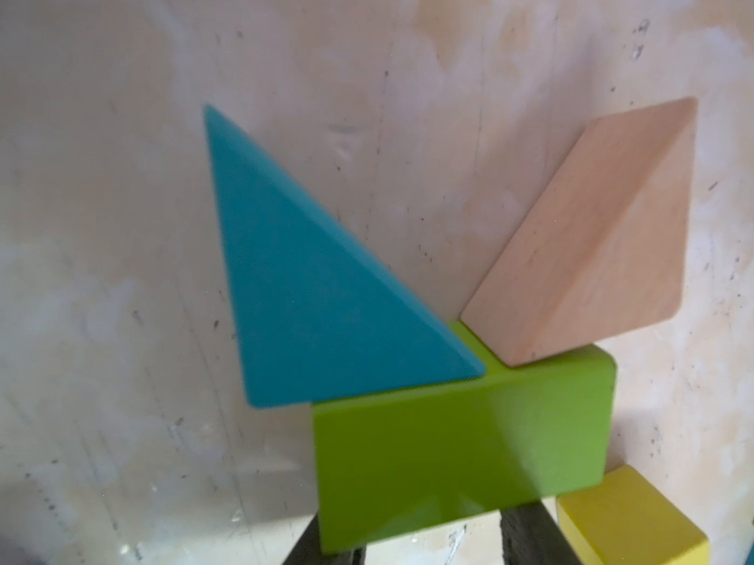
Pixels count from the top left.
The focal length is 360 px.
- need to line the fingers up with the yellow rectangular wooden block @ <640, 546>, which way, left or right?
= right
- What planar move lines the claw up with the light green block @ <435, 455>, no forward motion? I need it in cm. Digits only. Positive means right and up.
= (0.2, 3.3)
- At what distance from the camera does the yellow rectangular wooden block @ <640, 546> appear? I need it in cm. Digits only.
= 10.1
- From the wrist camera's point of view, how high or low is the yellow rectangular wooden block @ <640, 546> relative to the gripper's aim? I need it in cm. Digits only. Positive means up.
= -1.8
